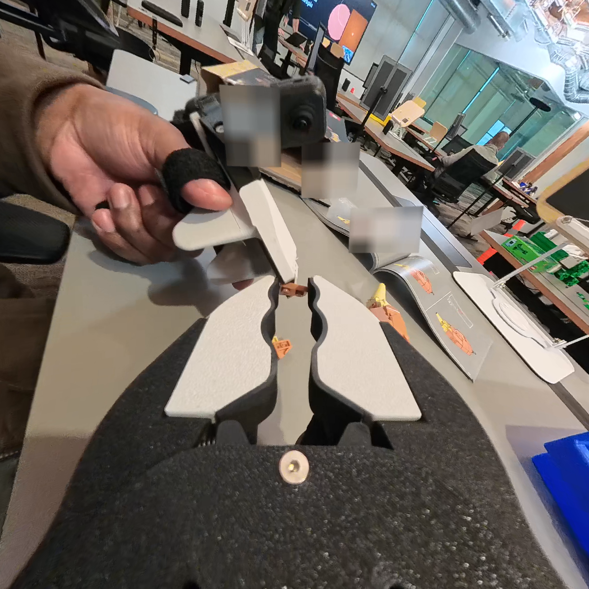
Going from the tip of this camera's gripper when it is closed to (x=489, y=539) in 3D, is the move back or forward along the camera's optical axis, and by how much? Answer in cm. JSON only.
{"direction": "back", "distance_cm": 10.3}

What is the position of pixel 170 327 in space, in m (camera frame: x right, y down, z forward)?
(-0.092, 0.024, 0.183)

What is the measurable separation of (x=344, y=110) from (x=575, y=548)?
292.1 cm

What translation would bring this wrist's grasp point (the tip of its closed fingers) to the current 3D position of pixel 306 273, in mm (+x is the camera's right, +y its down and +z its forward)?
(15, -17, 149)

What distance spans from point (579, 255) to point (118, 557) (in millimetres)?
2314

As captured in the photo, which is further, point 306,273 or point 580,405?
point 580,405

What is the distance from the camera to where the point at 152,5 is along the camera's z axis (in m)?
1.252

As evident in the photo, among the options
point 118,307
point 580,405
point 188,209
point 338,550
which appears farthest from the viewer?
point 580,405

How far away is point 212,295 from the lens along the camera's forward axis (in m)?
0.216

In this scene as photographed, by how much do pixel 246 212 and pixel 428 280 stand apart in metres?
0.319

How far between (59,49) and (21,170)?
6.345 ft

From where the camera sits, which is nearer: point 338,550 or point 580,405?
point 338,550

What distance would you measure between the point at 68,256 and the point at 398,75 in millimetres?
2310

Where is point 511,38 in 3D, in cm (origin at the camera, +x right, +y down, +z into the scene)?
(430.7, -508.2, 491.1)

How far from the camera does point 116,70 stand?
1.380ft

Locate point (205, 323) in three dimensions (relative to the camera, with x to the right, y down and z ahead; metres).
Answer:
(-0.033, 0.011, 0.092)

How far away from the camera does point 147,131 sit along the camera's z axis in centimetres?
14.4

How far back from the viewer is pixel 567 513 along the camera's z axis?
0.224 m

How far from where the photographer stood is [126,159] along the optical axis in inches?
5.83

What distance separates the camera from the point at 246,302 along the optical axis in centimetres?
10.5

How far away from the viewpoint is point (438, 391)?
0.070 m

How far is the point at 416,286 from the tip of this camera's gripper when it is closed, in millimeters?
253

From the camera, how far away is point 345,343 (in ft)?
0.281

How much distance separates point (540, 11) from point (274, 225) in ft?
23.646

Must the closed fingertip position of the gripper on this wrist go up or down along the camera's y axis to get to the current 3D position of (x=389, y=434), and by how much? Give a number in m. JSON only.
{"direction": "down", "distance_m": 0.042}

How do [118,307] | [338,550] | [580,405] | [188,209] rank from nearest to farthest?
[338,550]
[188,209]
[118,307]
[580,405]

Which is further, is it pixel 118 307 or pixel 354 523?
pixel 118 307
